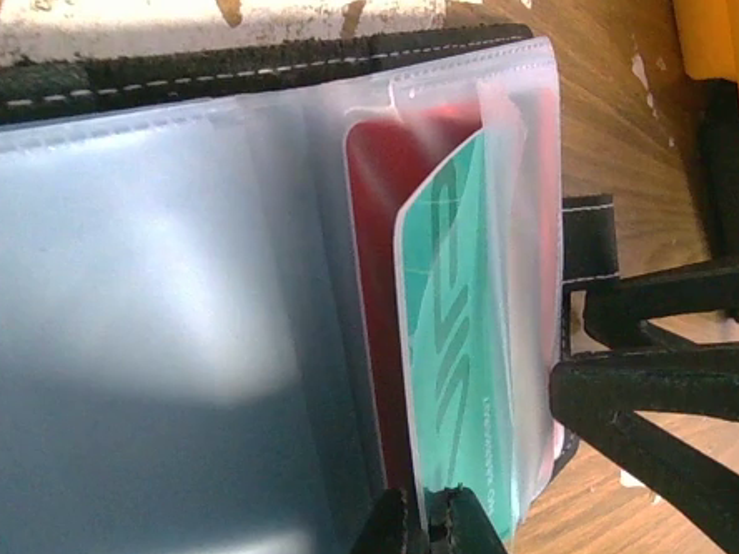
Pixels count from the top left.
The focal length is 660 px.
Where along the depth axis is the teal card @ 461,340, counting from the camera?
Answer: 4.1 inches
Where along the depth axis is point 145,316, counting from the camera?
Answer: 3.0 inches
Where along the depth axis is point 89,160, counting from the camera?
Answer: 2.8 inches
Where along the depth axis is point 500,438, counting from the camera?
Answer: 4.7 inches
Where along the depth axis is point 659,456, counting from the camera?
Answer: 5.1 inches
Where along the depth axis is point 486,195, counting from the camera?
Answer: 4.2 inches
